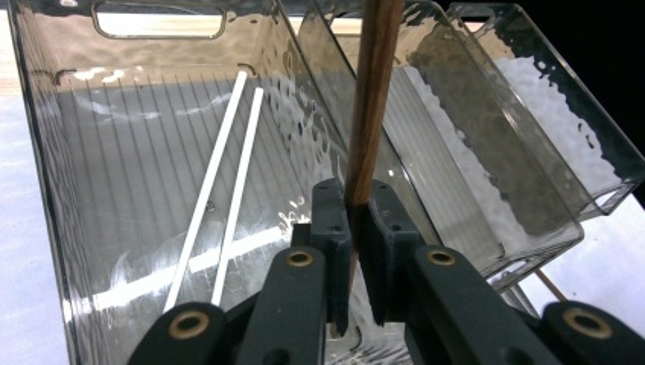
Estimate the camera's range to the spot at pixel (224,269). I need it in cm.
~21.6 cm.

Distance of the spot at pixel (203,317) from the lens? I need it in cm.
~5.7 cm.

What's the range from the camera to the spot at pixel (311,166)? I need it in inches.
~9.7 in.

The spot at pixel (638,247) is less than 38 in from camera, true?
Yes.

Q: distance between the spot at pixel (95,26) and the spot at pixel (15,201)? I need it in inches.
~4.7 in.

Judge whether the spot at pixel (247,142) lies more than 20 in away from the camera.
No.

